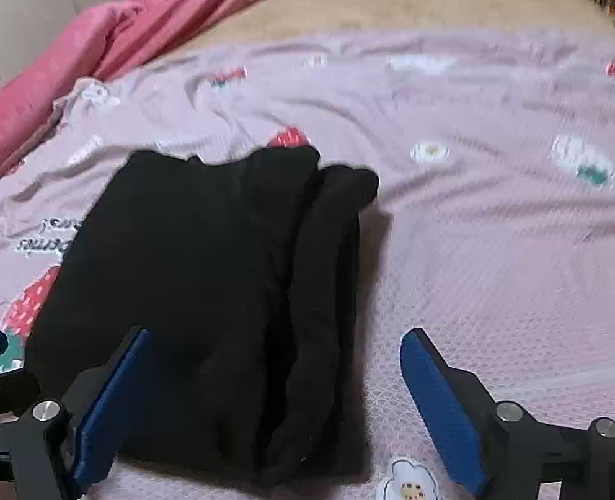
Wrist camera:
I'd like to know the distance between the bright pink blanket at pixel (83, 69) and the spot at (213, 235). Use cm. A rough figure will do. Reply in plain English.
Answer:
The distance from the bright pink blanket at pixel (83, 69) to the spot at (213, 235) is 78 cm.
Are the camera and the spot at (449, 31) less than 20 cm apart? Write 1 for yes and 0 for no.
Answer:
0
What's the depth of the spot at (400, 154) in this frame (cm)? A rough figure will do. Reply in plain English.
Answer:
From where the picture was taken, the spot at (400, 154) is about 31 cm away.
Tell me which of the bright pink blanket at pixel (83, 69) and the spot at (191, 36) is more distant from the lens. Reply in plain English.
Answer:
In this photo, of the bright pink blanket at pixel (83, 69) and the spot at (191, 36), the more distant one is the spot at (191, 36).
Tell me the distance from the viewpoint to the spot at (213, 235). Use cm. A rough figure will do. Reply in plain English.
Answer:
The depth of the spot at (213, 235) is 22 cm.
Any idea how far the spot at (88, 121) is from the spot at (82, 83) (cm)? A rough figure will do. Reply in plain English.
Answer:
The 3D distance between the spot at (88, 121) and the spot at (82, 83) comes to 22 cm.
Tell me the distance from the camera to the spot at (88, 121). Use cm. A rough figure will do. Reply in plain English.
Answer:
The spot at (88, 121) lies at roughly 51 cm from the camera.
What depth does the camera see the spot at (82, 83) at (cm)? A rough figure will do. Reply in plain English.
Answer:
In this image, the depth of the spot at (82, 83) is roughly 63 cm.
